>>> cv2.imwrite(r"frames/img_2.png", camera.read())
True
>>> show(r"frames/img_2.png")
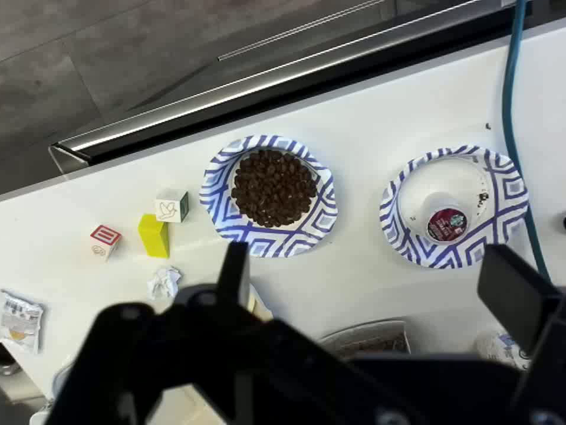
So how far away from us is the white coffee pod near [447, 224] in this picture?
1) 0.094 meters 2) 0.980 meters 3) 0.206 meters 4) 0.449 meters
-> 4
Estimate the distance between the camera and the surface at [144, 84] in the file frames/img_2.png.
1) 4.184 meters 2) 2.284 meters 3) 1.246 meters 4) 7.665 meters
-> 3
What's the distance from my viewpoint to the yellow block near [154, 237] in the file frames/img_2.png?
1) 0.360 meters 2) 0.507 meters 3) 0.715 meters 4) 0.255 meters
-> 2
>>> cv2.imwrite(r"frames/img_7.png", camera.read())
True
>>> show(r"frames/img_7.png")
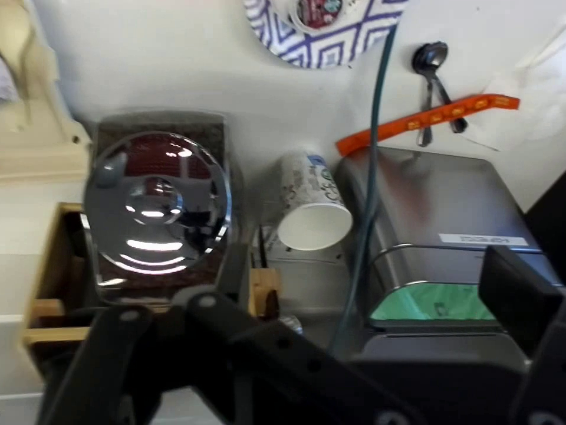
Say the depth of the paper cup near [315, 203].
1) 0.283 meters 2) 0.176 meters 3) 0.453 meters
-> 3
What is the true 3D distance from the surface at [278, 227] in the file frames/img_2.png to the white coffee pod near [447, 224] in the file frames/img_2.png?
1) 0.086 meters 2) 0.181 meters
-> 2
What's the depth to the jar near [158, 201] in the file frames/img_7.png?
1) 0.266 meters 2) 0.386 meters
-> 2
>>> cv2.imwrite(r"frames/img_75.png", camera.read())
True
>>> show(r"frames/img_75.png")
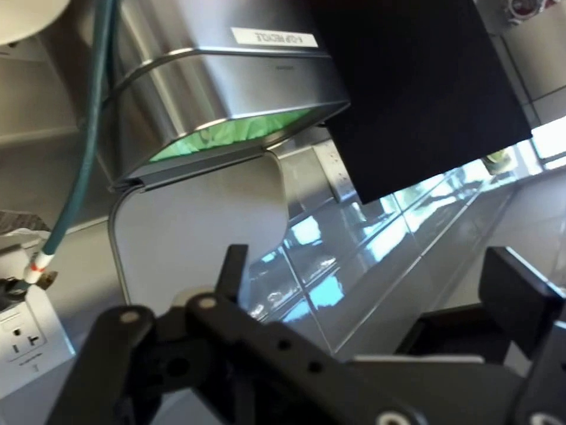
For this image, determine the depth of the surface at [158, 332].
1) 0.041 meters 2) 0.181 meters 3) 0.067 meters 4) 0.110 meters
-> 4
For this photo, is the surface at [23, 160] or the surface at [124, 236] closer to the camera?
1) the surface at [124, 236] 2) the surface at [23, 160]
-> 1
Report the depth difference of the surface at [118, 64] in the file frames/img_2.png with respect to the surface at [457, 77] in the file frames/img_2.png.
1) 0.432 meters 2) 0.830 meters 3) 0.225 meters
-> 2
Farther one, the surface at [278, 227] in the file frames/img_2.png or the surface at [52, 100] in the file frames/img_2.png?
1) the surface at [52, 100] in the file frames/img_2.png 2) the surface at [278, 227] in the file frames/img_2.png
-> 1
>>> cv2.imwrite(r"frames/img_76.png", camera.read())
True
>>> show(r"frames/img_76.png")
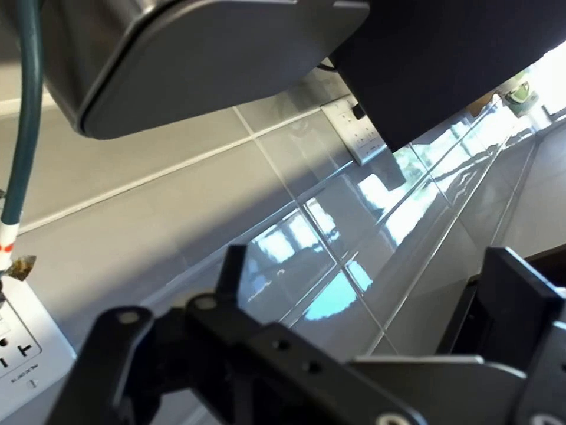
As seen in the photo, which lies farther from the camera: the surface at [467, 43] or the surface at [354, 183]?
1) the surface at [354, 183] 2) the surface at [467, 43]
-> 1
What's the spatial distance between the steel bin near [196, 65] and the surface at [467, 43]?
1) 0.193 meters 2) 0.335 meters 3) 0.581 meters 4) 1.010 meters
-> 2
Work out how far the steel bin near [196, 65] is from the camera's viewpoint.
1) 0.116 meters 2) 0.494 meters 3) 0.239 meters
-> 3
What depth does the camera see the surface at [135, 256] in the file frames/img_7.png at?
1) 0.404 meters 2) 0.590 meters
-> 1
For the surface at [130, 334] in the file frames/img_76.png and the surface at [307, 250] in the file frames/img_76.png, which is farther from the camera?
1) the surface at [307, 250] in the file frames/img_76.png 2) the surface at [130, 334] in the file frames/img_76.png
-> 1
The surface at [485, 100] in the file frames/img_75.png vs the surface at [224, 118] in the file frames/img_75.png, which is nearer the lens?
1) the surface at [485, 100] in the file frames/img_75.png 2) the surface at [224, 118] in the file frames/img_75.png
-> 2
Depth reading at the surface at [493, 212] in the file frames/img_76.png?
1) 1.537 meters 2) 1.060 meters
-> 2
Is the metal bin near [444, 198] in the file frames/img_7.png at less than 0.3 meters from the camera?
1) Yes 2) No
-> 2
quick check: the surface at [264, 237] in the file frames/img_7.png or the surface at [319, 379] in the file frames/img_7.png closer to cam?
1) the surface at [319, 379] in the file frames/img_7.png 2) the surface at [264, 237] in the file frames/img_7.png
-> 1
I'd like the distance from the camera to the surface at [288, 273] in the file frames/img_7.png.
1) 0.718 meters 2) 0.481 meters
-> 1
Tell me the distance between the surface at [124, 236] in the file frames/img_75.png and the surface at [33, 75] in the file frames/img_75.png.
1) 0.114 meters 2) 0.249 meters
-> 2
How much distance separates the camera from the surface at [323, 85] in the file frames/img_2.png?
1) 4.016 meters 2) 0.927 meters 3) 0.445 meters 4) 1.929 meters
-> 3
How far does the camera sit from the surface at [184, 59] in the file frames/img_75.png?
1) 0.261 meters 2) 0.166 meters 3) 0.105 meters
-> 1
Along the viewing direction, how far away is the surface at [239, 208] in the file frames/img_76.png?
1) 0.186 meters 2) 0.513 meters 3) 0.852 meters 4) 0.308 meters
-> 2
